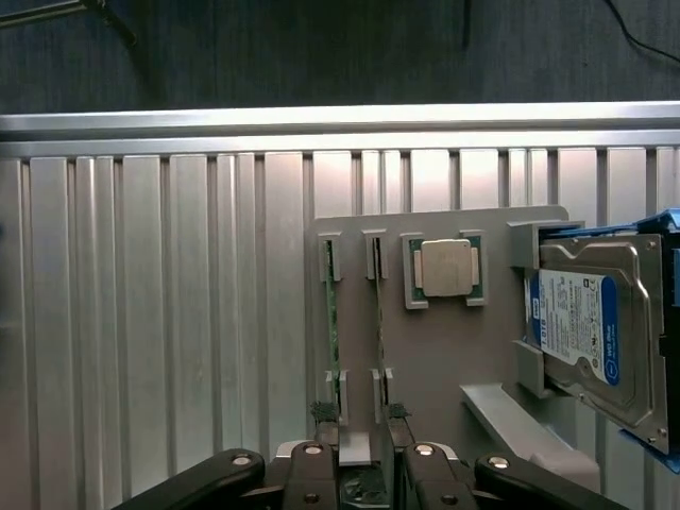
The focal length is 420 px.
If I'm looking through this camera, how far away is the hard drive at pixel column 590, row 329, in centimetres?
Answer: around 24.1 centimetres
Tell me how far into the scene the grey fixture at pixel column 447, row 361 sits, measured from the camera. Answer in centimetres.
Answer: around 33.7 centimetres
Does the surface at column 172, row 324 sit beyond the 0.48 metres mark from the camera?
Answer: no
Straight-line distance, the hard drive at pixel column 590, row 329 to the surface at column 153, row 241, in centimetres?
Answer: around 32.4 centimetres
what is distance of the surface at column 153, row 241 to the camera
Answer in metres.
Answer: around 0.348 metres
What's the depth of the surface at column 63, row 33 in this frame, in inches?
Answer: around 47.4 inches
